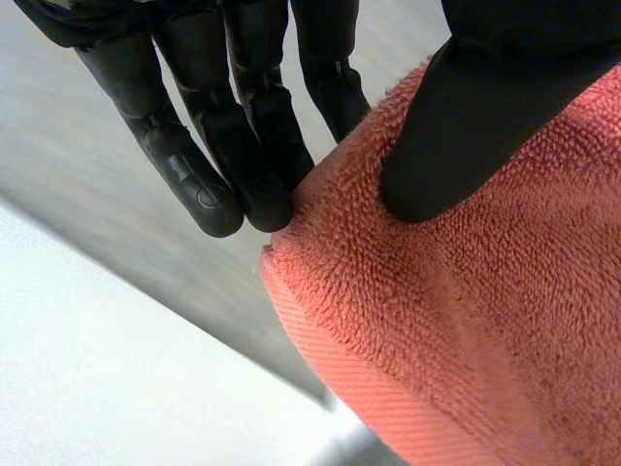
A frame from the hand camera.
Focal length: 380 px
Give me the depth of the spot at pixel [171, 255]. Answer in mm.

551

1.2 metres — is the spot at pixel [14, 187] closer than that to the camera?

Yes

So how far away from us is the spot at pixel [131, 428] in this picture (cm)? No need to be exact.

44

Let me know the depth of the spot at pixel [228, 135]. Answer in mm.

120

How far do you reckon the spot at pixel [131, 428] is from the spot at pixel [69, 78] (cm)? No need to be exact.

43

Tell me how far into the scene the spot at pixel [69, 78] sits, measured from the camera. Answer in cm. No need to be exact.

46

